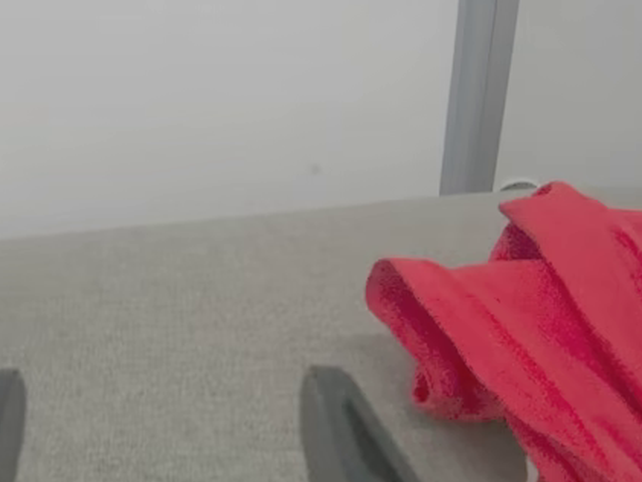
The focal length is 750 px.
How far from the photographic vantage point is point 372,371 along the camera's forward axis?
0.984 feet

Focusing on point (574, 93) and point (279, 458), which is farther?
point (574, 93)

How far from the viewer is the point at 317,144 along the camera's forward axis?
25.65 inches

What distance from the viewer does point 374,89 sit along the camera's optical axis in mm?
646

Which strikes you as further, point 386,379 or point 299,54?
point 299,54

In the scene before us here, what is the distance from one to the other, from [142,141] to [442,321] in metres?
0.41

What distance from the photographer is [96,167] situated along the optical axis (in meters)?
0.60

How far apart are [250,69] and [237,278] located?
0.29 meters

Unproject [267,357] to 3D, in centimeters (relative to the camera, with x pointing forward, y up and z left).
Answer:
(30.3, -4.7, 2.1)

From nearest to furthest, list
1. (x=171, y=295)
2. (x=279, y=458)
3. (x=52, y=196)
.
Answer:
1. (x=279, y=458)
2. (x=171, y=295)
3. (x=52, y=196)

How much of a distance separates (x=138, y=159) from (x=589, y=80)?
403mm

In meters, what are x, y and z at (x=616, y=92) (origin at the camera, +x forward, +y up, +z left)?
(0.739, 0.131, -0.256)

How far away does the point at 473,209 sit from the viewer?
44.7cm

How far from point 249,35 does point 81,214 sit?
20.0 centimetres

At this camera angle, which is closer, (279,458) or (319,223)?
(279,458)

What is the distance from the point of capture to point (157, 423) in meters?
0.27

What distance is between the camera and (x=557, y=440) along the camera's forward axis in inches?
8.56

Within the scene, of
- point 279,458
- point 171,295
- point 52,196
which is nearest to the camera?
point 279,458

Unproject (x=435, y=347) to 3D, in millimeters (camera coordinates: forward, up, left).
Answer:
(267, -36, -37)

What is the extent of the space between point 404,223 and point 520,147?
349 mm

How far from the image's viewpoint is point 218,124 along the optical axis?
0.61m

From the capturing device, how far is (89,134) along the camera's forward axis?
0.58 metres

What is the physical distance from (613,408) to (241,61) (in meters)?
0.43
